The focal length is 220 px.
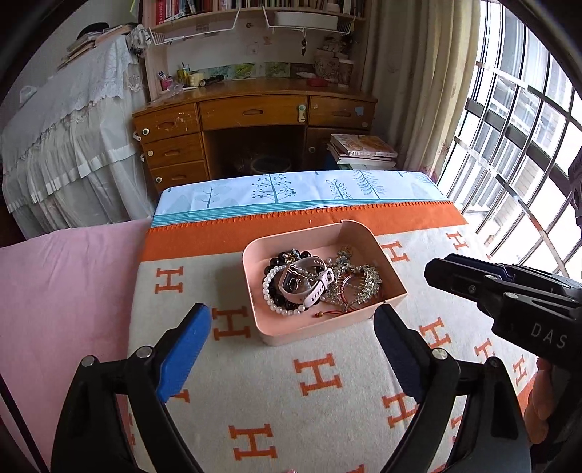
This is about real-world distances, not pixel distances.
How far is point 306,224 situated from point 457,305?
0.941ft

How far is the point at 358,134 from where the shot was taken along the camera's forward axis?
3.255 feet

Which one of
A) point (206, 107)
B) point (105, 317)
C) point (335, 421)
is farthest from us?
point (206, 107)

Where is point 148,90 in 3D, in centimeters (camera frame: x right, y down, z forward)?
(-80.8, -89.6, 85.2)

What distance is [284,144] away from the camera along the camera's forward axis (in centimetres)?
131.4

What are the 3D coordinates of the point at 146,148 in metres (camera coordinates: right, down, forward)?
(-0.719, -0.491, 0.877)

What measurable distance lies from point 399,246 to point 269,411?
0.311 meters

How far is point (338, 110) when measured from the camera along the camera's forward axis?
89.1 centimetres

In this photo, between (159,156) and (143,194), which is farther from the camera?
(143,194)

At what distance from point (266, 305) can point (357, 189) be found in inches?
12.10

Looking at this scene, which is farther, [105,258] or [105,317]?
[105,258]

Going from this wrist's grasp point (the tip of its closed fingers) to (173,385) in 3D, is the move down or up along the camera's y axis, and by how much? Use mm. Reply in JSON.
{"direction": "down", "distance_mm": 18}

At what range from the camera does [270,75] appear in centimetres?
112.0

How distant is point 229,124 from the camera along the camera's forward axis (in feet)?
2.936

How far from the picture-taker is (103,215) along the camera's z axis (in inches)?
38.78

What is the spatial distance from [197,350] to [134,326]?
0.752 ft

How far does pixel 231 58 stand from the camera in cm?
98.6

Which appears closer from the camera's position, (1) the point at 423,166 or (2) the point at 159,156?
(1) the point at 423,166

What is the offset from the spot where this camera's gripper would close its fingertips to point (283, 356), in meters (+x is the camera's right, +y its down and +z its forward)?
(-0.007, 0.090, 0.103)

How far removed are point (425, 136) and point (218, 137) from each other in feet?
3.354

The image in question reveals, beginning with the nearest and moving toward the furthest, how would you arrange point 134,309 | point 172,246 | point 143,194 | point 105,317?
1. point 134,309
2. point 172,246
3. point 105,317
4. point 143,194

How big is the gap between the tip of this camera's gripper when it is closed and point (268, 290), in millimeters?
139

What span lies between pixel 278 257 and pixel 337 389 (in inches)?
7.40

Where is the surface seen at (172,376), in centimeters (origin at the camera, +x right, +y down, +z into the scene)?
(-4.4, 4.9, 6.6)

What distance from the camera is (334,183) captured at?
44.9cm

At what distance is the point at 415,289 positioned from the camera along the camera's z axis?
29.2cm

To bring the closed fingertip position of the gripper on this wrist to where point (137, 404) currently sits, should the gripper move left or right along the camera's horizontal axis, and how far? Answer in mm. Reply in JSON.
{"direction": "left", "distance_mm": 46}
